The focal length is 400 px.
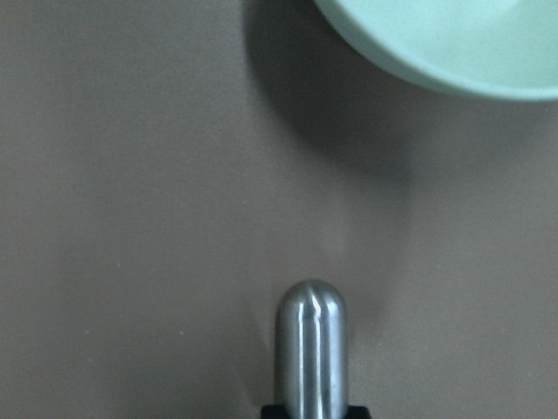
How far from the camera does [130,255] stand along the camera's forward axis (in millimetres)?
155

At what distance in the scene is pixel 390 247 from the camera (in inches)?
6.41

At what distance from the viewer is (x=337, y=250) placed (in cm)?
16.1

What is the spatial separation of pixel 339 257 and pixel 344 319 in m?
0.024

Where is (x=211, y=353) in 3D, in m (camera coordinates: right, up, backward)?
(-0.027, -0.058, -0.161)

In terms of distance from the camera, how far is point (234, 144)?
15.4 cm

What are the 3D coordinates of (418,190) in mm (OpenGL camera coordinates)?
(55, 7, -162)

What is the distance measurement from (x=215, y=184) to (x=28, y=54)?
0.269 ft

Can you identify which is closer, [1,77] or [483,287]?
[1,77]

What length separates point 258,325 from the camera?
16.1 cm

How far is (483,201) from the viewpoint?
0.164 meters

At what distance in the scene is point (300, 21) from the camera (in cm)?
15.2

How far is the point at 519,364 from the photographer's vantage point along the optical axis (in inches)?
6.78

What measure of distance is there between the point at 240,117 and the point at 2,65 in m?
0.088

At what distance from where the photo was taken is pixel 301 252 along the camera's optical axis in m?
0.160

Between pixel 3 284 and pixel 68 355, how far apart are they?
37 mm

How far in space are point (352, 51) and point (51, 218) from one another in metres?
0.131

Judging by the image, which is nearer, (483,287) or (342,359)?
(342,359)

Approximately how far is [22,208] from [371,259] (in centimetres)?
13.6

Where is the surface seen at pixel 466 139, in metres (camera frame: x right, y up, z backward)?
(0.074, 0.028, -0.161)
